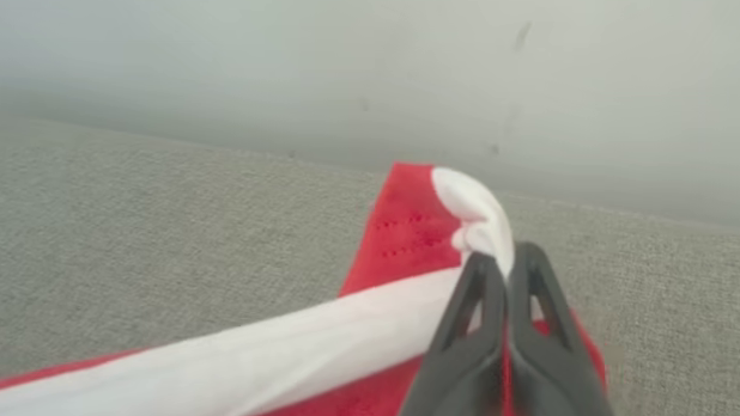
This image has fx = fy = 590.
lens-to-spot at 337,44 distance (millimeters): 385
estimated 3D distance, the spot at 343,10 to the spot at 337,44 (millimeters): 26
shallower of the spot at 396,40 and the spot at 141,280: spot at 141,280
